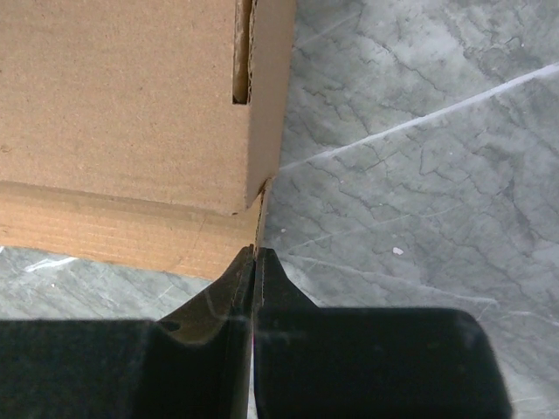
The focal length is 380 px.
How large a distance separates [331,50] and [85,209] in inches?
4.51

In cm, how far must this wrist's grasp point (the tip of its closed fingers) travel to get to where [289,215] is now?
2.3

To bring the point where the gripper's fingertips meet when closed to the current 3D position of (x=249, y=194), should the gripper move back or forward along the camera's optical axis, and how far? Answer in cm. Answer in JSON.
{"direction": "back", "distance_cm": 4.3}

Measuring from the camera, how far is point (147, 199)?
10.7 cm

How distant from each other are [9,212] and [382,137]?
0.157 m

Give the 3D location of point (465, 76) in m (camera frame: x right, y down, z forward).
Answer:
(0.064, -0.046, 0.131)

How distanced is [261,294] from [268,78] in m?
0.061

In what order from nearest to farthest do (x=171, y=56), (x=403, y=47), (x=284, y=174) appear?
1. (x=171, y=56)
2. (x=403, y=47)
3. (x=284, y=174)

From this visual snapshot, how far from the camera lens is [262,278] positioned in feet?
0.346

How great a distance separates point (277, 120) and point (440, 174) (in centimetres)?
6.6

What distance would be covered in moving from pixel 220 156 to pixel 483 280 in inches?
4.84

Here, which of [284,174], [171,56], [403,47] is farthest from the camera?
[284,174]

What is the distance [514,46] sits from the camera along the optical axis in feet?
0.413

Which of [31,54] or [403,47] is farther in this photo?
[403,47]

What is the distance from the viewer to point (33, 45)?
0.097 m

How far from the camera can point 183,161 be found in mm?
102

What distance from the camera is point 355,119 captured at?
0.142 m

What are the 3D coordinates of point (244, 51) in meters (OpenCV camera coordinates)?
(-0.009, -0.038, 0.091)

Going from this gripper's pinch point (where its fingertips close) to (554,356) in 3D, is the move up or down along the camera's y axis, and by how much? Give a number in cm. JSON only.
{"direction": "down", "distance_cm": 4.6}

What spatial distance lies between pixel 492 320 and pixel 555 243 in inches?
1.61

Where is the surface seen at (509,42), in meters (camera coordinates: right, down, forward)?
(0.076, -0.056, 0.126)

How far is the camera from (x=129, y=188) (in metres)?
0.107

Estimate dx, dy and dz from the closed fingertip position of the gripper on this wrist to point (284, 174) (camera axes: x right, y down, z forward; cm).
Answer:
(1.0, -3.2, 0.5)

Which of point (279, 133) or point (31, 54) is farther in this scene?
point (279, 133)

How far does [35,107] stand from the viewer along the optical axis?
102 millimetres

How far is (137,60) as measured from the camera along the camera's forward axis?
94 millimetres

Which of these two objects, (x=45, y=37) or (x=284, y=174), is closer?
(x=45, y=37)
